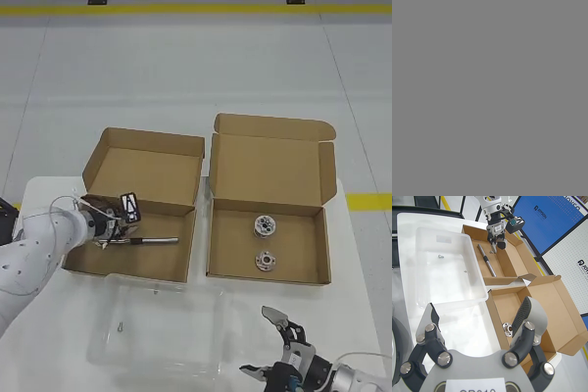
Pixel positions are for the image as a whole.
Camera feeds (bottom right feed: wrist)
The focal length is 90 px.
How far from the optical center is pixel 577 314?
481mm

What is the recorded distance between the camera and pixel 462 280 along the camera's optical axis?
0.373 meters

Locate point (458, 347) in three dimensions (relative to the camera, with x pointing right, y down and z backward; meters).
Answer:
(-0.103, 0.178, -0.286)

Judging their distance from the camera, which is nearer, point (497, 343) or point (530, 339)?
point (530, 339)

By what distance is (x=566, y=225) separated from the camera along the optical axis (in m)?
1.603

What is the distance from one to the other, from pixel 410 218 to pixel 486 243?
0.432 m

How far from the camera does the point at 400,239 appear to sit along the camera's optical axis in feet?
1.050

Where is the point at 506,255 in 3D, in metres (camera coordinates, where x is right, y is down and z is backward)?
(0.089, -0.210, -0.497)

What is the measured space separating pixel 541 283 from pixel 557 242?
1.977 meters

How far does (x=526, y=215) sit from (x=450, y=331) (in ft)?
9.669

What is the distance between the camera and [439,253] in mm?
370

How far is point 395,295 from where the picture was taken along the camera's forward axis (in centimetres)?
71.8

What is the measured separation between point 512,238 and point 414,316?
0.691 m

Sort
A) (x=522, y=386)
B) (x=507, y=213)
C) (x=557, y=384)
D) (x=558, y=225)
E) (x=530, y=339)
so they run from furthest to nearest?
(x=558, y=225) → (x=557, y=384) → (x=507, y=213) → (x=530, y=339) → (x=522, y=386)

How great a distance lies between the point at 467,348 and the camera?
11.70 inches

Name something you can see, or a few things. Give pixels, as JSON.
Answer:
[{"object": "clear tray", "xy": [449, 279]}]

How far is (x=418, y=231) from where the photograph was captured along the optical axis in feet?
0.911

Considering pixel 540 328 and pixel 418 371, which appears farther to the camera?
pixel 540 328
